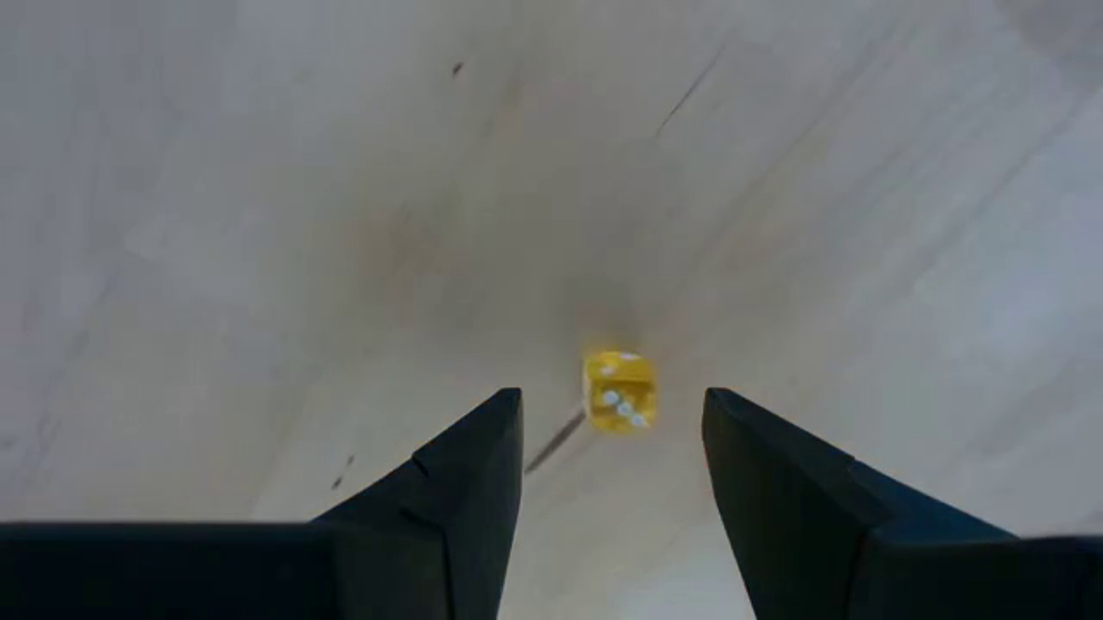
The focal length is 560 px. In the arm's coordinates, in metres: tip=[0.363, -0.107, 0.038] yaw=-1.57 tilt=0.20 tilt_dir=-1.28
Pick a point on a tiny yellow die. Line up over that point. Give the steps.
Tiny yellow die: pixel (616, 388)
Spot straight below the gripper: (570, 349)
Offset right in the picture: about 0.008 m
Offset up in the picture: about -0.004 m
Picture right, in the arm's axes = (cos(yaw), sin(yaw)) = (cos(-1.57), sin(-1.57)) = (0.001, -1.000)
Picture up, in the arm's axes = (-sin(yaw), cos(yaw)) = (1.000, 0.001)
Move = offset right * picture right + offset up * picture up = 0.008 * (0.001, -1.000) + (-0.004) * (1.000, 0.001) = (-0.004, -0.008) m
Goal = tip + move = (0.363, -0.107) + (-0.004, -0.008) = (0.359, -0.115) m
Distance to move = sqrt((-0.004)^2 + (-0.008)^2) = 0.009 m
Already lined up (within 0.02 m)? 0.009 < 0.02, so yes
